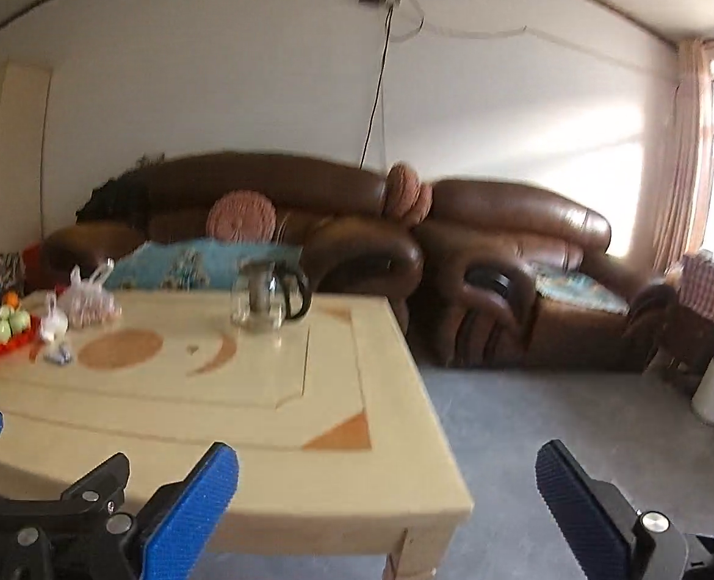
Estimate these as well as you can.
Looking through the camera, point (546, 380) is about 1.63 m away.
The distance between the camera and point (212, 193) comes out to 1.93 m.
Point (469, 200) has a depth from the camera of 2.07 m.
Point (415, 236) lies at roughly 2.00 m from the camera.
Between point (515, 97) and point (182, 407), the one more in the foreground is point (182, 407).
In camera coordinates, point (119, 93) has a depth of 1.95 m.
